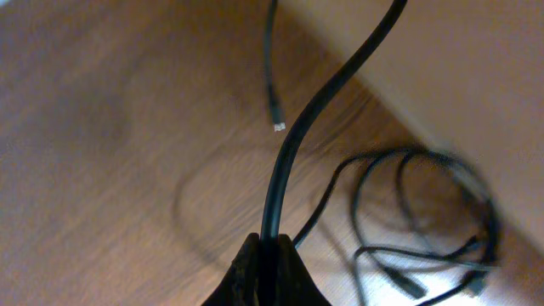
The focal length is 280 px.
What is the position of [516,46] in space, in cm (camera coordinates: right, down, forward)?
(31.1, -13.3, 34.5)

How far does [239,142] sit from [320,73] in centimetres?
13.0

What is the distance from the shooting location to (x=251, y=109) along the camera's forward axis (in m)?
0.33

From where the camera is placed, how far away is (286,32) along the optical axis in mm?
348

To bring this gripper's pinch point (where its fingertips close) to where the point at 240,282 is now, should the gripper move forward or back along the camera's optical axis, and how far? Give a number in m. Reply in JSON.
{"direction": "back", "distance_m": 0.034}

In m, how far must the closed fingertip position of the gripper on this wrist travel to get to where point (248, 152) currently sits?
0.23

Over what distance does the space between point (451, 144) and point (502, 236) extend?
4.55 inches

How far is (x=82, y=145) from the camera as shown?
1.063 ft

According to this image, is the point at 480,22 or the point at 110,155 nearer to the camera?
the point at 110,155

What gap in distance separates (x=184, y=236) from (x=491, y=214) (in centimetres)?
34.9

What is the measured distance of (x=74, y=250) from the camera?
30.5 centimetres

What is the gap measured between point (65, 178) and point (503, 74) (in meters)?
0.54

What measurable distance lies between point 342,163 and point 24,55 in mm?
415

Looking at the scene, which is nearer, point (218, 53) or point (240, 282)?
point (240, 282)

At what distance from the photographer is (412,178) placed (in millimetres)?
319

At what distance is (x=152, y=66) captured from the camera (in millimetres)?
340

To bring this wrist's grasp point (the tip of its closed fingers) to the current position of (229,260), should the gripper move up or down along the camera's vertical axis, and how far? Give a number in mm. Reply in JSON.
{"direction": "down", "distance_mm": 85}

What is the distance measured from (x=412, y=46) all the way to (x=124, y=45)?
0.36 metres

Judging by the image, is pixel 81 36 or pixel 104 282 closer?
pixel 104 282

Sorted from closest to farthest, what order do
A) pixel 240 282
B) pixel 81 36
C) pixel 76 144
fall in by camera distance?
pixel 240 282 → pixel 76 144 → pixel 81 36

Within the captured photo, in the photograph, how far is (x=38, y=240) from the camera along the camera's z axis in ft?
1.00

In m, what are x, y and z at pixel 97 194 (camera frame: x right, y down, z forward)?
(-0.198, 0.049, 0.315)

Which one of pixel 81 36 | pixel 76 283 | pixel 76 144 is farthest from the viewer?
pixel 81 36

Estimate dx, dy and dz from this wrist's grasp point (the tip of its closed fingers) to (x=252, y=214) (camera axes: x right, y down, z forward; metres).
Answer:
(-0.020, 0.036, 0.217)

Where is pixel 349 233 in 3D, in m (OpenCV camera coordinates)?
(0.090, 0.091, 0.309)

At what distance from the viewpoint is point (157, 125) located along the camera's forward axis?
12.92 inches

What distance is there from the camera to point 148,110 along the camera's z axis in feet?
1.09
